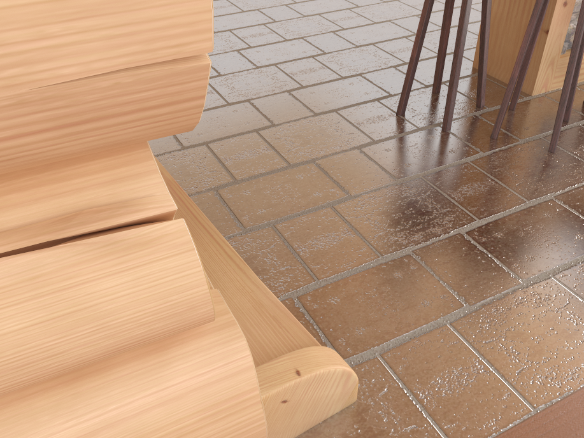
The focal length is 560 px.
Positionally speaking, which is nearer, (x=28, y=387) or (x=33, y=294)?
(x=33, y=294)

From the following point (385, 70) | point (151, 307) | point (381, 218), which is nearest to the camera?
point (151, 307)

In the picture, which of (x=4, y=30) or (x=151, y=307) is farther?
(x=151, y=307)

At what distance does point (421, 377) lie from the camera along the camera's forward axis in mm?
1831

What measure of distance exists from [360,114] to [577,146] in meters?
1.19

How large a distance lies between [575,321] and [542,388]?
1.17 feet

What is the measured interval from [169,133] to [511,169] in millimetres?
2501

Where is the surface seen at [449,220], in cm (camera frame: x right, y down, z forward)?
(70, 1, 250)

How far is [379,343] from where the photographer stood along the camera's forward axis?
1948 mm

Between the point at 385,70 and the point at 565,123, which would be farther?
the point at 385,70

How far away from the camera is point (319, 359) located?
1.60 m

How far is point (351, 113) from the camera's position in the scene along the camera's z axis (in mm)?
3344

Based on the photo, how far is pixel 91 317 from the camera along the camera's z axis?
68cm

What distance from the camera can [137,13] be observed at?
481 millimetres

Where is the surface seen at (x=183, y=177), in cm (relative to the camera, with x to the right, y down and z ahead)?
(-54, -20, 281)

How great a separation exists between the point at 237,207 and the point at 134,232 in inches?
75.6

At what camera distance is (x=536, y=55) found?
3.39 metres

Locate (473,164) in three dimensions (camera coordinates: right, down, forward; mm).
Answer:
(923, -277, 2871)

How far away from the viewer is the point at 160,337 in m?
0.76

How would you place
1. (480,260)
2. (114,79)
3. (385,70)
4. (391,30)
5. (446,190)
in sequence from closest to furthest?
(114,79)
(480,260)
(446,190)
(385,70)
(391,30)

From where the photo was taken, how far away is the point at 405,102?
130 inches

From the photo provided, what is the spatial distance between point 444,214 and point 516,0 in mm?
1689

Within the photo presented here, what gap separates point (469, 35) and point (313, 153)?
2.16 metres
